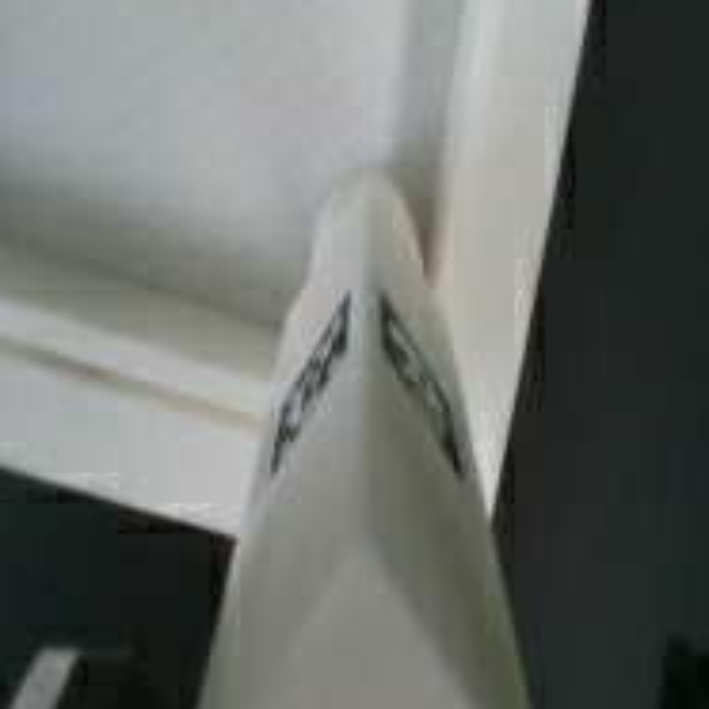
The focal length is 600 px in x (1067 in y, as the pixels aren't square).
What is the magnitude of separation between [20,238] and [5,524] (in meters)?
0.061

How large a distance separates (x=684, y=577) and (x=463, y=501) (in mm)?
173

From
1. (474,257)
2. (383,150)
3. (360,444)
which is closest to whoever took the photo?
(360,444)

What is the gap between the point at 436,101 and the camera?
183 mm

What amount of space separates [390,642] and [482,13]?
0.116 meters

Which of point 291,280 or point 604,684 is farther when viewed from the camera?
point 604,684

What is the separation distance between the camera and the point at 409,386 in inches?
3.56

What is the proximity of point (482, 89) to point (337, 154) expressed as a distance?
0.049m

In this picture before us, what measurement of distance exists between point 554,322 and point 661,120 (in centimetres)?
4.7

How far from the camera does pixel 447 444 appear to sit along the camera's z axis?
0.296ft

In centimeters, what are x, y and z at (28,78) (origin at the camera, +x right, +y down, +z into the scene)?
(-9.7, -4.6, 18.2)

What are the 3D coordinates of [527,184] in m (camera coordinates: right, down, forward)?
(0.047, -0.026, 0.161)

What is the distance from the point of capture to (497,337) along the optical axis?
17.0cm

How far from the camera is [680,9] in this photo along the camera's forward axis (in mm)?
180

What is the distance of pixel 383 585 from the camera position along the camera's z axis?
6.1cm

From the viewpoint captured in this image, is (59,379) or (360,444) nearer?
(360,444)

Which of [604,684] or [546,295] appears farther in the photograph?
[604,684]

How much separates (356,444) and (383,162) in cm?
12.8

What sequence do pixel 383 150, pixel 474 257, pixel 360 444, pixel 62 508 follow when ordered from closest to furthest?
pixel 360 444
pixel 474 257
pixel 383 150
pixel 62 508

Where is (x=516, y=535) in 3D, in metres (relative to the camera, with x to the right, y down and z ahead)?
(0.059, 0.037, 0.216)

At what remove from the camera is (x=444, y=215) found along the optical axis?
0.171 meters

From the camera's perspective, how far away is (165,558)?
0.218 meters

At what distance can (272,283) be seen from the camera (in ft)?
0.640
